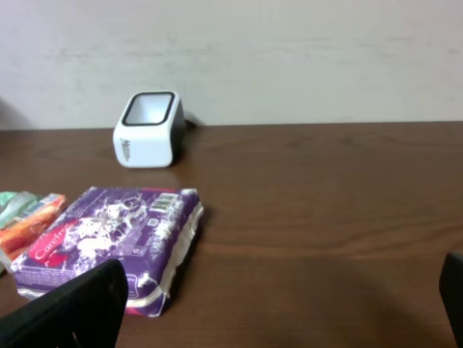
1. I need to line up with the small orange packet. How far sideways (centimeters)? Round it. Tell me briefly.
Close to 25 cm left.
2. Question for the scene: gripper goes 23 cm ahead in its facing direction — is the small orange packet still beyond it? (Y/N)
N
